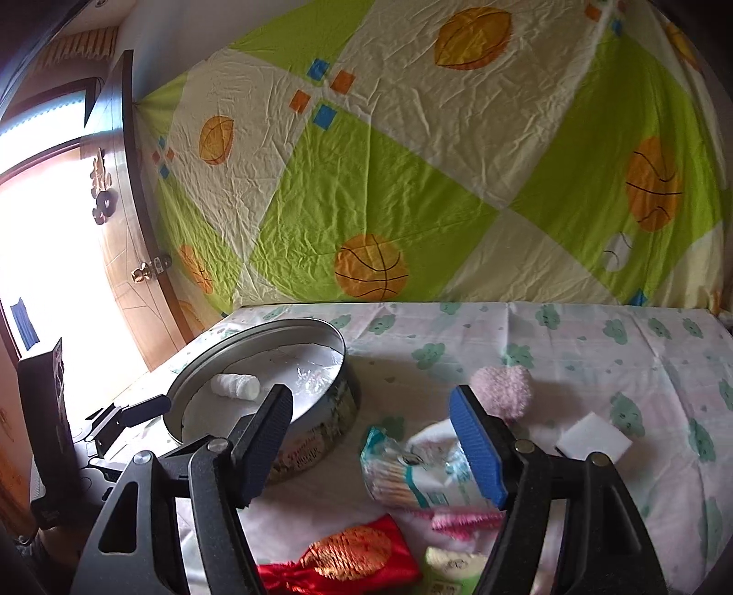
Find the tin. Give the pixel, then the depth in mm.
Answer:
(321, 426), 252 mm

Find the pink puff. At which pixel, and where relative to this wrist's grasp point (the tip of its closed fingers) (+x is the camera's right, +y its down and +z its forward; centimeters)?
(502, 389), offset (12.7, 3.6, 11.5)

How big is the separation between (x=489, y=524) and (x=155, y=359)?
150.2 cm

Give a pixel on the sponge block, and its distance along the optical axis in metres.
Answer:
(593, 442), 0.163 metres

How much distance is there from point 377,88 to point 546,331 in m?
0.460

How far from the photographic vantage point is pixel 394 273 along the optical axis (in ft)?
1.679

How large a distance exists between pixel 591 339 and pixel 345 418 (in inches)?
13.98

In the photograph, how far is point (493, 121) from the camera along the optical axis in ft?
1.009

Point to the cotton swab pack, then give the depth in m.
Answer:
(412, 472), 0.170 m

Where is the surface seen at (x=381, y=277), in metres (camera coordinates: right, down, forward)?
(0.022, -0.071, 0.526)

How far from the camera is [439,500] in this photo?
0.524 ft

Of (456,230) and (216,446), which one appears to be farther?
(456,230)

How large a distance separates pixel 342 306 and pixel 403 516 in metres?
0.454

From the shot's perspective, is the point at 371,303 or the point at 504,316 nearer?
the point at 504,316

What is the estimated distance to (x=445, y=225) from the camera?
42.6cm

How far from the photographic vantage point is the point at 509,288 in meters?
0.458

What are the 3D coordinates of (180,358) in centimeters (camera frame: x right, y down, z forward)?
(-44.6, 10.2, 54.9)

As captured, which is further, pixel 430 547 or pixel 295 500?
pixel 295 500

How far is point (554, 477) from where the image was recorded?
2.38 inches

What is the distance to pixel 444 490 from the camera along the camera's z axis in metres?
0.153

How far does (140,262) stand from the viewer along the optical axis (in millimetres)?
746
